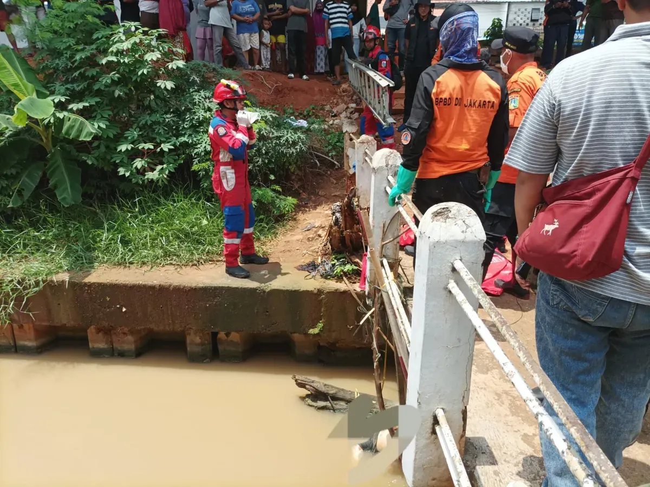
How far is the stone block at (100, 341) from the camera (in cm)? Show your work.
Opposite edges: (100, 326), (100, 356)
True size ≈ 31.2 cm
Size in the image = 356 - 326 = 30 px
Focal length ≈ 500 px
Distance from the camera = focal length × true size / size in the image = 500 × 31.2 / 30 = 520.0 cm
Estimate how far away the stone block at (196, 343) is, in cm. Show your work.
Opposite edges: (198, 329), (198, 362)
True size ≈ 33.3 cm
Size in the image = 362 - 329 = 33 px
Distance from the camera = focal length × true size / size in the image = 500 × 33.3 / 33 = 504.5 cm
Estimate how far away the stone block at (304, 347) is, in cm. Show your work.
Opposite edges: (291, 345), (319, 345)
True size ≈ 27.9 cm
Size in the image = 319 - 291 = 28 px
Distance from the camera = focal length × true size / size in the image = 500 × 27.9 / 28 = 498.2 cm
